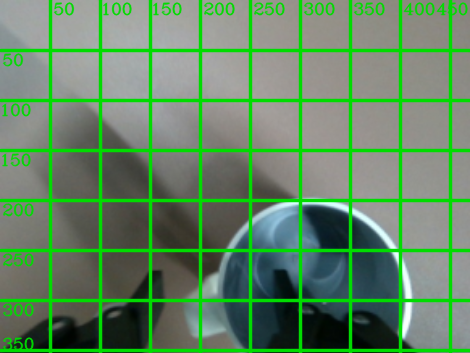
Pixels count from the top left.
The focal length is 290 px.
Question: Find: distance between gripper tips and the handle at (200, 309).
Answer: 43 millimeters.

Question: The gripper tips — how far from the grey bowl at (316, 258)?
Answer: 74 millimeters.

